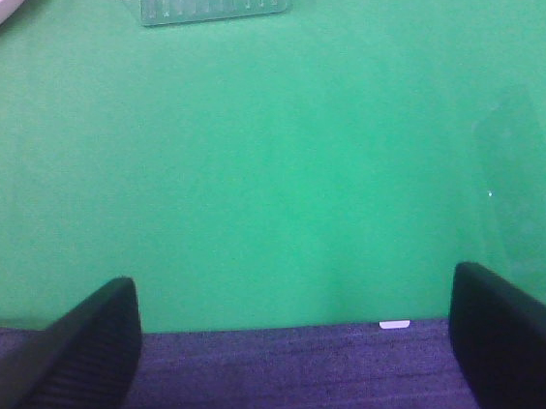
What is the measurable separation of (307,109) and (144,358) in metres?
0.201

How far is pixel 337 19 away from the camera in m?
0.370

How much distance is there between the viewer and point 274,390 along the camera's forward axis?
0.303 metres

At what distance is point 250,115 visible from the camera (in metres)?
0.355

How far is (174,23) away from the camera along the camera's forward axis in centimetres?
38.1

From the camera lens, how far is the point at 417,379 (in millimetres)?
298

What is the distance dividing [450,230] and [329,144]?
100 millimetres

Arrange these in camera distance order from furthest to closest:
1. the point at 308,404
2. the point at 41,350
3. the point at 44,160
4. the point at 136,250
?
1. the point at 44,160
2. the point at 136,250
3. the point at 308,404
4. the point at 41,350

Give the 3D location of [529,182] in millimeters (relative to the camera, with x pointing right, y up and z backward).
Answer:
(172, 15, -323)

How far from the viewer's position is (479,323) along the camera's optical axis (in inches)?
4.11

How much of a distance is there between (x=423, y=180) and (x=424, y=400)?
0.454 feet

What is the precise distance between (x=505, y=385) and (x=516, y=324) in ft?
0.047

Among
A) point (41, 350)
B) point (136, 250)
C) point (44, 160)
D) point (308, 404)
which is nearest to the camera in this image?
point (41, 350)

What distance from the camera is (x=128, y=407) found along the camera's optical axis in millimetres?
308

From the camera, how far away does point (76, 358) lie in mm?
91

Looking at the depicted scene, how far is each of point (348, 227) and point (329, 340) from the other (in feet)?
0.241

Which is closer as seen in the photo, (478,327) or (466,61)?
(478,327)

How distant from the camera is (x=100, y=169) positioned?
35.3 cm

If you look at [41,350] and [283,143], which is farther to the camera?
[283,143]

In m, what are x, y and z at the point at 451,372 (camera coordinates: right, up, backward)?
(0.108, -0.101, -0.297)

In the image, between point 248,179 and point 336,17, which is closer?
point 248,179

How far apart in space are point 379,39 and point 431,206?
0.445 feet

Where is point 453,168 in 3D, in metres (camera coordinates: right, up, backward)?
(0.124, 0.025, -0.331)
